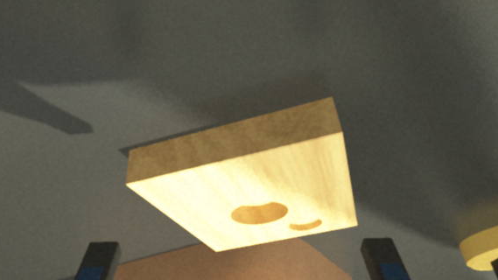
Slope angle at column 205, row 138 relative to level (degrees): 90
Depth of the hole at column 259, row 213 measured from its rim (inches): 0.5
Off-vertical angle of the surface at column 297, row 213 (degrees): 90
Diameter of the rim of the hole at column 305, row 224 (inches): 0.8
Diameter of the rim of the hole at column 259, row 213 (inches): 1.3
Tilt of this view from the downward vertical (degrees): 56
